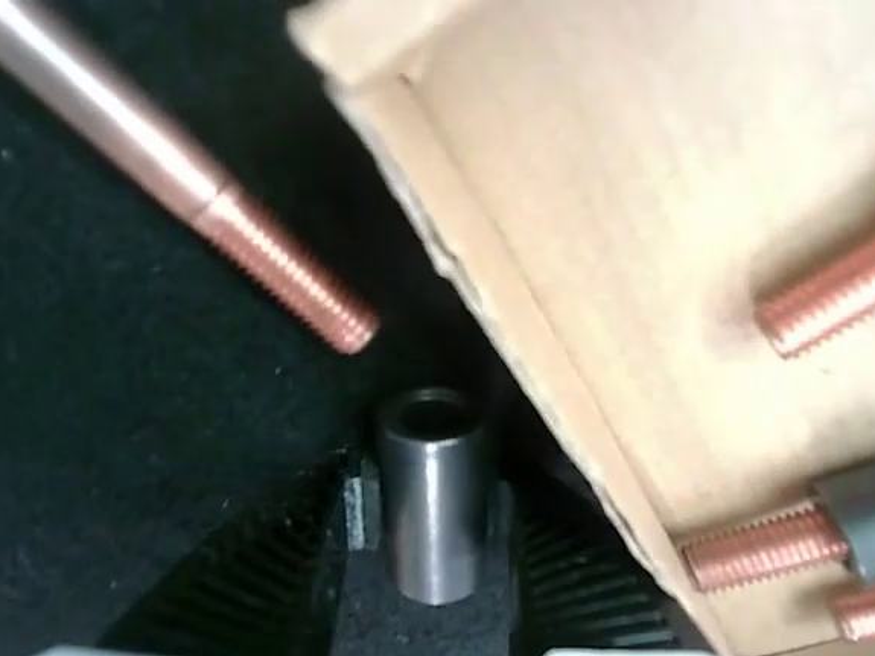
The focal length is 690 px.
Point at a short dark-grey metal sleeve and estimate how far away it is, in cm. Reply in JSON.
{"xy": [432, 474], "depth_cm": 11.1}
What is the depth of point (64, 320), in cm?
11.8
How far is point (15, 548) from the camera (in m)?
0.139
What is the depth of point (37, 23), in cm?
9.2
